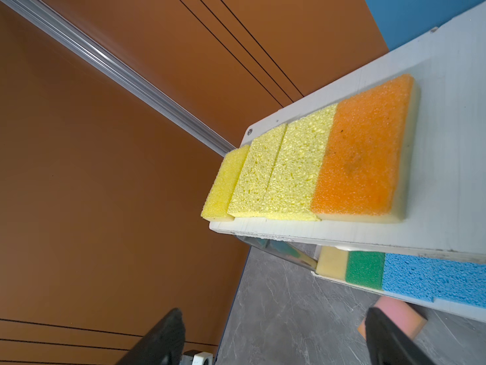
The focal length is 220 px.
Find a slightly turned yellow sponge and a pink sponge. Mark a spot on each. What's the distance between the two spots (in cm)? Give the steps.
Slightly turned yellow sponge: pixel (216, 204), depth ~ 33.2 cm
Pink sponge: pixel (410, 321), depth ~ 38.3 cm
Gap across the image ~ 37.4 cm
Depth gap = 38.3 - 33.2 = 5.1 cm
Straight-line distance = sqrt(gap across the image**2 + depth gap**2) = sqrt(37.4**2 + 5.1**2) = 37.7 cm
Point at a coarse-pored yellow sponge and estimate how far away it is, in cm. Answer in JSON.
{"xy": [300, 157], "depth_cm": 24.2}
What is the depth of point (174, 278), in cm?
72.3
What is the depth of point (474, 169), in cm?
13.5
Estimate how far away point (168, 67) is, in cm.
60.8
